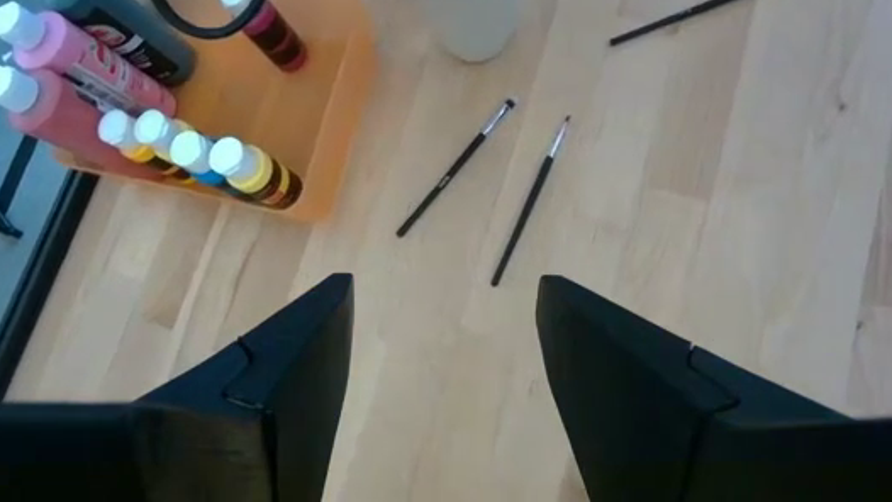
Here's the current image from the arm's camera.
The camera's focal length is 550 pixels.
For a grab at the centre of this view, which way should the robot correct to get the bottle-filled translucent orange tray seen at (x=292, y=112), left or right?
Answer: left
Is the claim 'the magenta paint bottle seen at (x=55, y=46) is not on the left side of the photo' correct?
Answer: no
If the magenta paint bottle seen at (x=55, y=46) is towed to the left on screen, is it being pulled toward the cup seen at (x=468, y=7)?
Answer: no
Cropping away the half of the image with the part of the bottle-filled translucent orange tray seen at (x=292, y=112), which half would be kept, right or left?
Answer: right
